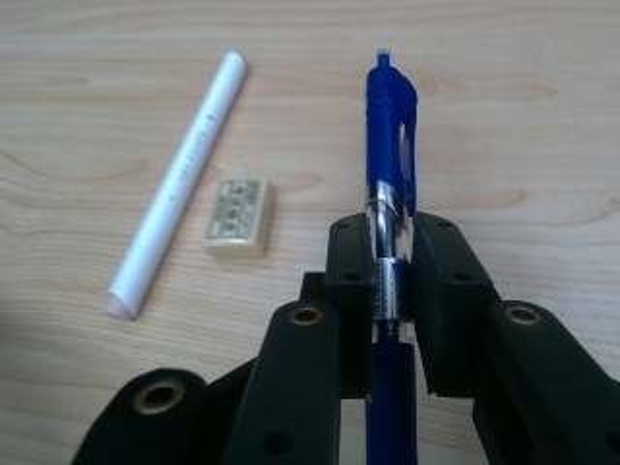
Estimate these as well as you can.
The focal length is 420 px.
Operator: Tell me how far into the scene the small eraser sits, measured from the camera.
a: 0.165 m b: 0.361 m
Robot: a
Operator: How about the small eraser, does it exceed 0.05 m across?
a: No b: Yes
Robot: a
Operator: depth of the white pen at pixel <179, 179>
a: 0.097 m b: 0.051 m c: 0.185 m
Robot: c
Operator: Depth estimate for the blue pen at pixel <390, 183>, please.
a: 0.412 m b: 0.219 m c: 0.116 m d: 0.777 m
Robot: c
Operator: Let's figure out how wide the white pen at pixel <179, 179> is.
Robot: 0.013 m.
